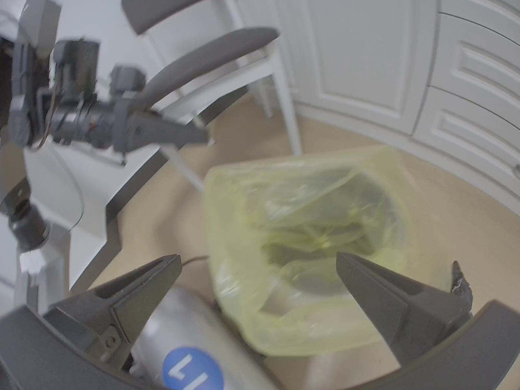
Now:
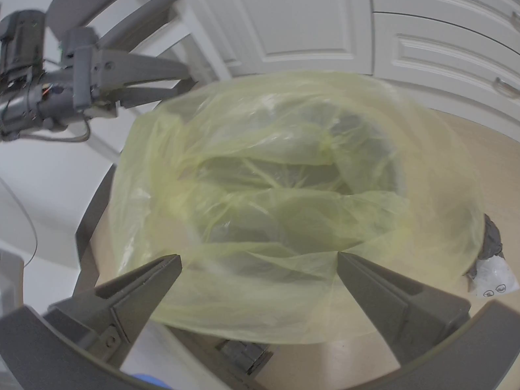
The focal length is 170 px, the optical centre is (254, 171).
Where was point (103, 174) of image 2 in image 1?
[148, 157]
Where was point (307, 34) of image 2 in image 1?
[365, 87]
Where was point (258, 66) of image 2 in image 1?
[313, 99]
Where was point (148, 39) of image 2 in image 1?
[236, 71]
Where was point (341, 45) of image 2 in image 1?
[391, 104]
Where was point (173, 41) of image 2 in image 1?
[256, 78]
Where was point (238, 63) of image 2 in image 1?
[296, 90]
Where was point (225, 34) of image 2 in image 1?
[291, 63]
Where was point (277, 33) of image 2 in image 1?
[339, 77]
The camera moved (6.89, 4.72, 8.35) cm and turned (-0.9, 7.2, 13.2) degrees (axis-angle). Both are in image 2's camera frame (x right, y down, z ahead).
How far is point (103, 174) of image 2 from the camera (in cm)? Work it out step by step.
In image 1: (148, 157)
Lens distortion: too large to triangulate
Depth by eye ≈ 71.3 cm
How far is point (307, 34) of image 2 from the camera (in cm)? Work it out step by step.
In image 1: (365, 87)
Lens distortion: too large to triangulate
Depth by eye ≈ 37.6 cm
